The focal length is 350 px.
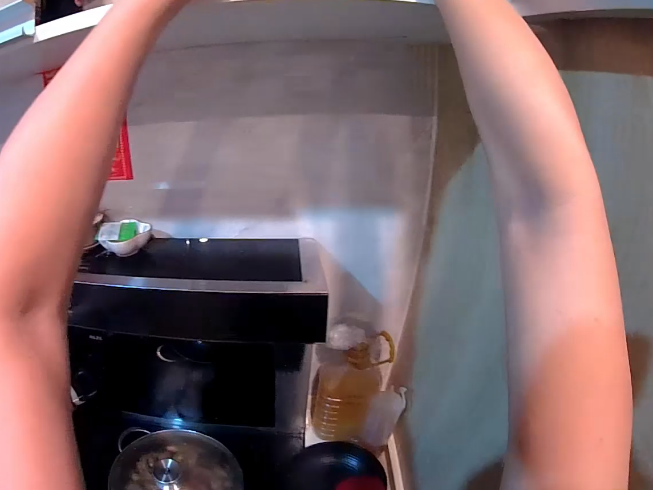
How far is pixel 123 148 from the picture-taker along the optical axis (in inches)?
20.30

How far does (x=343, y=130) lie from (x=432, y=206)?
0.204m

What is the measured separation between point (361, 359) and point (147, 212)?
0.482 metres

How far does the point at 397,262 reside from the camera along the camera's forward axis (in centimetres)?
67.1

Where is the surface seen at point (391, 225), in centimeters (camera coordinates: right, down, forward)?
(12.1, -3.5, 63.7)

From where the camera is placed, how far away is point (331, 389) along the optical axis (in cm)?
69.4

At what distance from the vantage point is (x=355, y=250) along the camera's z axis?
0.652 meters

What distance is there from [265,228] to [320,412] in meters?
0.435

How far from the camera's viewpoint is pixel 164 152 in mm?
535

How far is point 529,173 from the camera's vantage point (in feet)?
0.521

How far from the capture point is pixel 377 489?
57.7 cm

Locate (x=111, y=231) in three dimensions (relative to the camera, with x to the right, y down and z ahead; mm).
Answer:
(-354, -17, 504)

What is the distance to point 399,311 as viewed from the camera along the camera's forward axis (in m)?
0.722

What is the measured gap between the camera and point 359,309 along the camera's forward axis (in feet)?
2.305

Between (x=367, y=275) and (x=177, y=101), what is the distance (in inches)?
18.43

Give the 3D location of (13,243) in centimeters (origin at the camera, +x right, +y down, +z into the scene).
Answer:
(-14.0, 0.3, 11.2)
